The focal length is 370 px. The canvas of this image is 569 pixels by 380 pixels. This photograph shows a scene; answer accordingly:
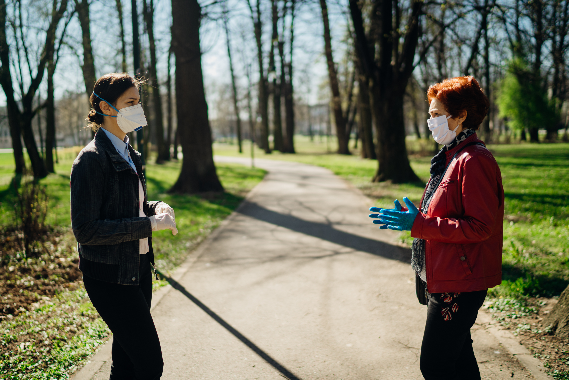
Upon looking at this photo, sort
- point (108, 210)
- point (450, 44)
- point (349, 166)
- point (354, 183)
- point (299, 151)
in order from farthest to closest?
1. point (299, 151)
2. point (450, 44)
3. point (349, 166)
4. point (354, 183)
5. point (108, 210)

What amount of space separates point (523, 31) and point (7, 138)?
29421 millimetres

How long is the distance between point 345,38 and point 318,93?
15.0 m

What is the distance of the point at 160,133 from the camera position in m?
24.2

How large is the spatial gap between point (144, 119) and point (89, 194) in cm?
64

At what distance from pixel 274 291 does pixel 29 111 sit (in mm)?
15940

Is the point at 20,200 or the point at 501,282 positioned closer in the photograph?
the point at 501,282

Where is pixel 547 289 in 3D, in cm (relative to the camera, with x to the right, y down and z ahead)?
(297, 112, 424)

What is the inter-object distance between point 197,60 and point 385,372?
1004 cm

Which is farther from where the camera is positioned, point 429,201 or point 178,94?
point 178,94

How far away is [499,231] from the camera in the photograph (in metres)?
2.05

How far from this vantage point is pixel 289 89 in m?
33.0

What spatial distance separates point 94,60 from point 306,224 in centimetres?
1333

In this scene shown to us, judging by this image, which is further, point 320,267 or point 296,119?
point 296,119

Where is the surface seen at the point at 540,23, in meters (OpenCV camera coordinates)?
(5.19, -3.38, 7.59)

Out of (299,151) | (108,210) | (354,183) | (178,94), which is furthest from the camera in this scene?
(299,151)

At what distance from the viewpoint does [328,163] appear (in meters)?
21.5

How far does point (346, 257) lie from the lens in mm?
5859

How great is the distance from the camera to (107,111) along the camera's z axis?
218 cm

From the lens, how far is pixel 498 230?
204cm

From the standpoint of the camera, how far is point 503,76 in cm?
3669

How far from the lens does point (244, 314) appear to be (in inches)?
160

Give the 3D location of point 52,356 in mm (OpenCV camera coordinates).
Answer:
(-1987, 1427, 3217)
